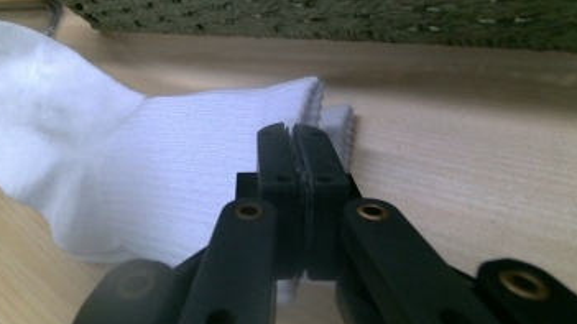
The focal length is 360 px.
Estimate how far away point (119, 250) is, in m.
0.17
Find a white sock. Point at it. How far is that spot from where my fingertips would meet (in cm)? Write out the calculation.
Where the fingertips would meet: at (285, 151), depth ≈ 11.2 cm
White sock: at (119, 160), depth ≈ 18.0 cm
Forward = object depth - fingertip depth = 18.0 - 11.2 = 6.8 cm
Right of the fingertips ≈ -7.9 cm
Down from the fingertips ≈ 0.9 cm
Straight-line distance = √(forward² + right² + down²) = √(6.8² + (-7.9)² + 0.9²) = 10.5 cm
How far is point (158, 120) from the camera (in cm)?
18.2
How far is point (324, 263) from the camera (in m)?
0.08
